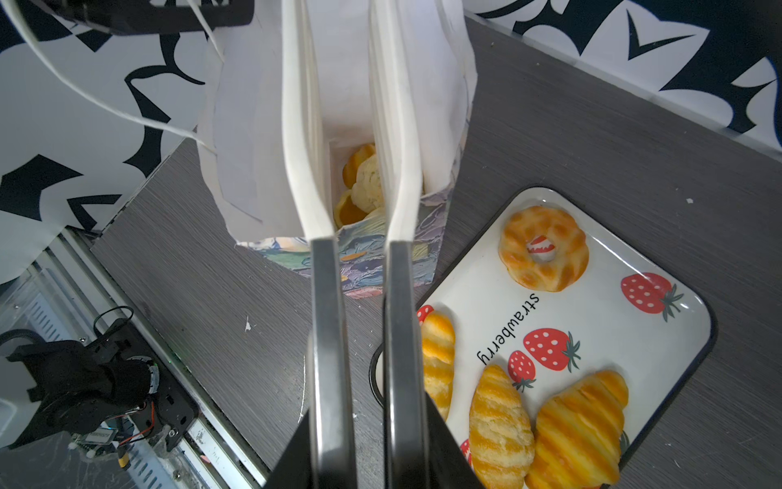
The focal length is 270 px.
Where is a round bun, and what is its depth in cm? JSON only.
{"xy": [544, 252], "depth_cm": 35.1}
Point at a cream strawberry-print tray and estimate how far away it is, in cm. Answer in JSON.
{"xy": [628, 321], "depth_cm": 33.4}
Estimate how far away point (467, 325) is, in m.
0.358
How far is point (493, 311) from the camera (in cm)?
35.9
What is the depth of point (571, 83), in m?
0.415
